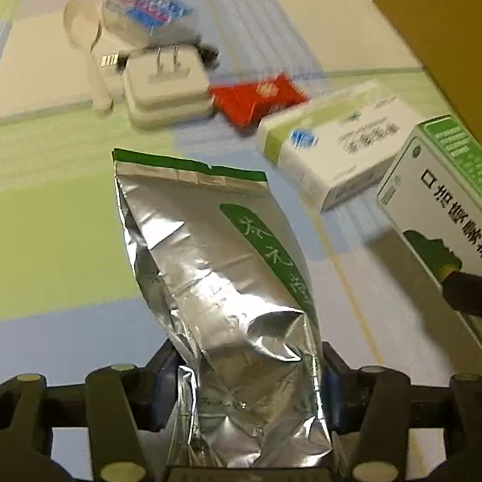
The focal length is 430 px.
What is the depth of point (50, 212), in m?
0.253
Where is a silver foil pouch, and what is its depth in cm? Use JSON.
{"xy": [216, 258], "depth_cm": 13.8}
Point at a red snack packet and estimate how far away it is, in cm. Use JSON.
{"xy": [245, 103], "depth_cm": 29.8}
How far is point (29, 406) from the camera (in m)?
0.076
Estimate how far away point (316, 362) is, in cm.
12.5
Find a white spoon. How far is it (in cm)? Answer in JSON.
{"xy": [81, 15], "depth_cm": 35.1}
